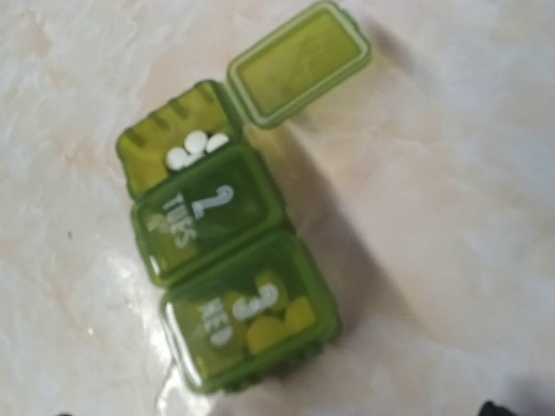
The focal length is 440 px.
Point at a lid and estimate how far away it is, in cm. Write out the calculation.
Pixel: (318, 48)
Edges: (239, 103), (355, 24)
Apparent span = √((355 − 239)² + (103 − 24)²) = 140 px
Real span ≈ 4.1 cm
Depth = focal length × real span / apparent span = 440 × 4.1 / 140 = 12.9 cm
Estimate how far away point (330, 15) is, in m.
0.12
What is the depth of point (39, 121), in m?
0.19
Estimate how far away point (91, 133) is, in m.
0.17
